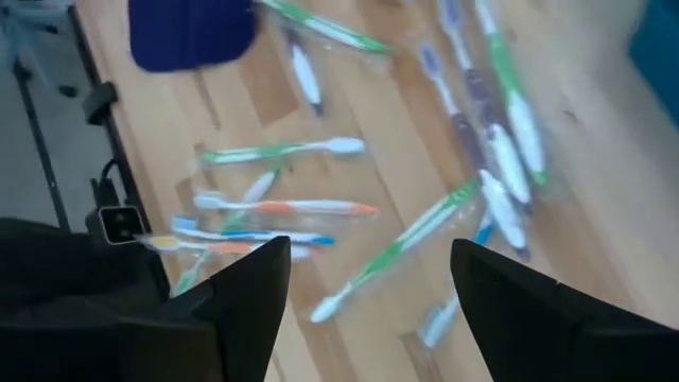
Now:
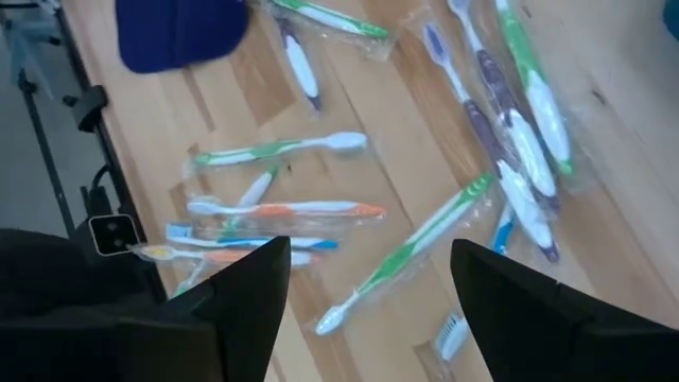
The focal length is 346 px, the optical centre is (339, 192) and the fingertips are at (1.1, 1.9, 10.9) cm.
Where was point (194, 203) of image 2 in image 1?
[200, 197]
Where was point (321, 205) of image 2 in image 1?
[321, 203]
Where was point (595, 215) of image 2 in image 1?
[564, 222]
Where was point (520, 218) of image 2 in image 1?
[498, 221]
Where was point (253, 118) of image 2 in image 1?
[258, 120]
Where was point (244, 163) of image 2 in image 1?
[249, 162]
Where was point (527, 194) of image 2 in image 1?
[506, 201]
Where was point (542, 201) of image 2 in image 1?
[518, 207]
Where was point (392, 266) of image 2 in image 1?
[383, 261]
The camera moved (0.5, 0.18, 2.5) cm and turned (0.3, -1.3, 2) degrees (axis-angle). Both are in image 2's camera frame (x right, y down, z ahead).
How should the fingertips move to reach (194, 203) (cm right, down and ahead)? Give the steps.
Match in image 1: (200, 197)
Lens distortion: small
Corrected for the turn = (200, 197) rotated by (-0.3, 1.3, -2) degrees = (209, 203)
Parallax in x = 209 - 194 = 15 px
Pixels from centre = 209 - 339 = -130 px
Depth = (focal length × move right - pixels from centre × move ahead) / parallax = (346 × 0.5 - (-130) × 2.5) / 15 = (173 - (-325)) / 15 = 498 / 15 = 33.2 cm
Right of the camera = (x - centre x) × depth / focal length = (194 - 339) × 33.2 / 346 = -13.9 cm
Down from the camera = (y - centre y) × depth / focal length = (203 - 192) × 33.2 / 346 = 1.1 cm
Offset = (right, down, depth) - fingertips = (-13.9, 1.1, 33.2) - (1.1, 1.9, 10.9) = (-15.0, -0.8, 22.3) cm
Would the fingertips close on that exact spot? no
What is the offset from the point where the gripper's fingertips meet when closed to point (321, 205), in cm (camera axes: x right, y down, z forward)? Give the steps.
Match in image 1: (321, 203)
Lens distortion: small
Corrected for the turn = (321, 203) rotated by (-0.3, 1.3, -2) degrees = (329, 205)
Parallax in x = 329 - 321 = 8 px, too small to triangulate
Estimated depth ≈ 28.5 cm
Right of the camera = (x - centre x) × depth / focal length = (321 - 339) × 28.5 / 346 = -1.5 cm
Down from the camera = (y - centre y) × depth / focal length = (205 - 192) × 28.5 / 346 = 1.1 cm
Offset = (right, down, depth) - fingertips = (-1.5, 1.1, 28.5) - (1.1, 1.9, 10.9) = (-2.6, -0.8, 17.6) cm
Would the fingertips close on that exact spot? no
